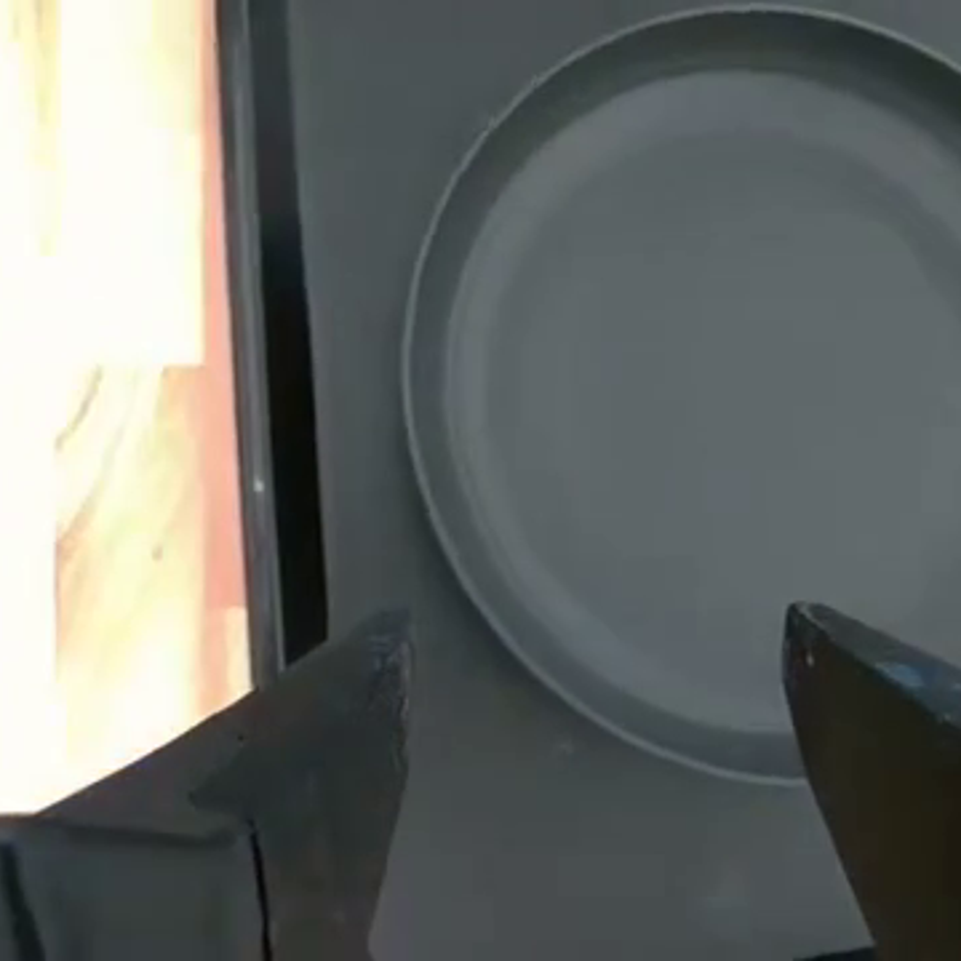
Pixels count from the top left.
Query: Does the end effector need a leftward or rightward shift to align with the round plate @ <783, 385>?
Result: Right.
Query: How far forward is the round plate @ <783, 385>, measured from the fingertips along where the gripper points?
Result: 0.198m.
